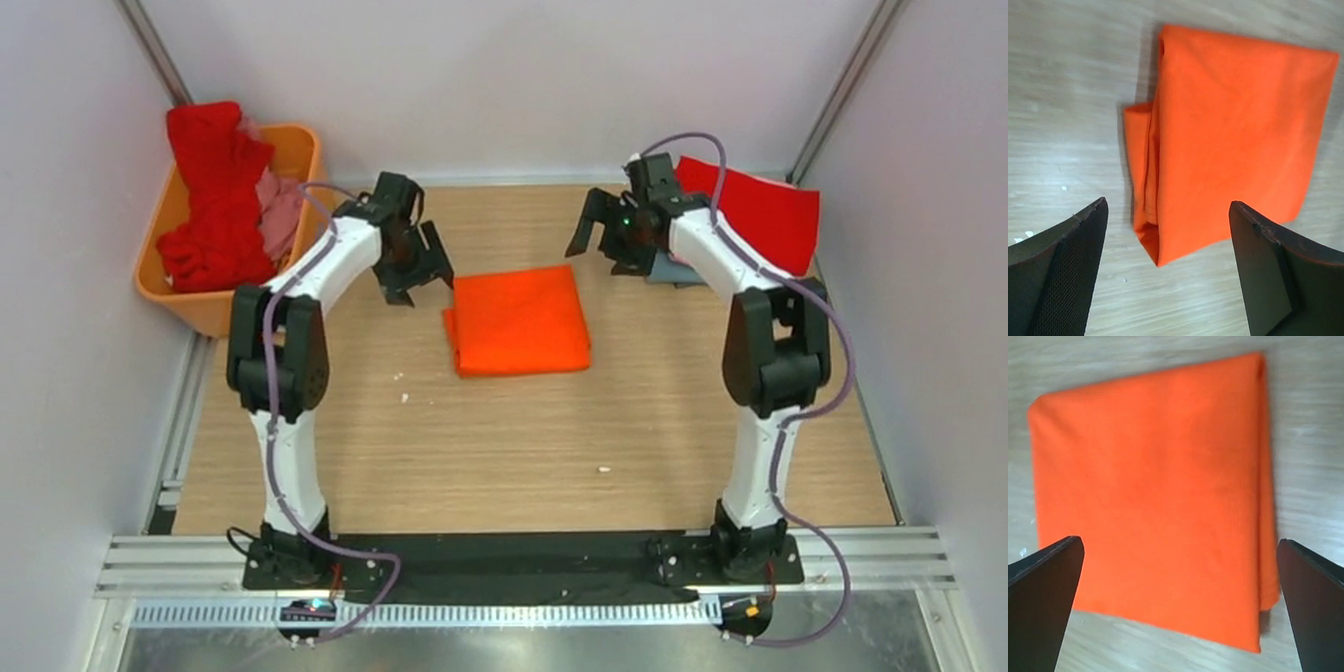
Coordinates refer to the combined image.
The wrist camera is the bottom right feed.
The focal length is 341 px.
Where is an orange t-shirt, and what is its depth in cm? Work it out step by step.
Position in the image: (1152, 504)
Endpoints: (1147, 373), (1164, 629)
Apparent size = sqrt((1164 - 1147)^2 + (629 - 373)^2) = 257 px
True size ≈ 21.5 cm
Depth = focal length * true size / apparent size = 341 * 21.5 / 257 = 28.5 cm
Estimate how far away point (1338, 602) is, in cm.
9.0
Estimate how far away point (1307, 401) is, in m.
0.21
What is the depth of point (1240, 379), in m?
0.21
